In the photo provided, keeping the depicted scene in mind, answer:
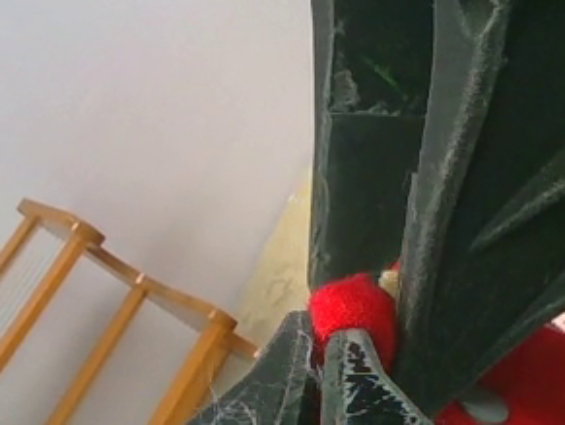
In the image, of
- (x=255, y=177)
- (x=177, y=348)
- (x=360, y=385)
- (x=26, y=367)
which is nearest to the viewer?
(x=360, y=385)

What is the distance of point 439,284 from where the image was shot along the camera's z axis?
0.434 ft

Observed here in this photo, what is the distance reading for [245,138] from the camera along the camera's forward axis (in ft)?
2.998

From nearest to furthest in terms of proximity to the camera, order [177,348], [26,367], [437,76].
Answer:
[437,76] → [26,367] → [177,348]

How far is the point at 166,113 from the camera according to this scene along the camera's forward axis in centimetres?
83.3

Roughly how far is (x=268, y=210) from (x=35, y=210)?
34.1cm

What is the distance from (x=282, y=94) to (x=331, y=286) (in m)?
0.825

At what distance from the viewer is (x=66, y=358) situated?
0.753 m

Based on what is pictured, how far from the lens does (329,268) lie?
176 millimetres

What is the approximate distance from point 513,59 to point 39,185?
2.215 feet

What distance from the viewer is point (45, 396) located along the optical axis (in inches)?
29.26

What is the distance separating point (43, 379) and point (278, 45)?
1.542 ft

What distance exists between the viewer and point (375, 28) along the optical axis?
164mm

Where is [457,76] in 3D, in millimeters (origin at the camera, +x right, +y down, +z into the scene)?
(28, -22, 118)

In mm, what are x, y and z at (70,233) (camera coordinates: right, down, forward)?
(-170, 17, 635)

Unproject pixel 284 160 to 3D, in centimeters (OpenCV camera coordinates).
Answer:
(0.4, -6.6, 96.0)

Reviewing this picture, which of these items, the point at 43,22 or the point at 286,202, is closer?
the point at 43,22

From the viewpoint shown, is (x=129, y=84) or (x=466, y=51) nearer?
(x=466, y=51)

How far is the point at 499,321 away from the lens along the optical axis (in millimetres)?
140

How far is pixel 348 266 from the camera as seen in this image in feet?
0.581

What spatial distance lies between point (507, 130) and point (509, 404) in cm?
6.7

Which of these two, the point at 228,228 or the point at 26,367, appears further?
the point at 228,228

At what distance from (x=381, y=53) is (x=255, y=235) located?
30.56 inches
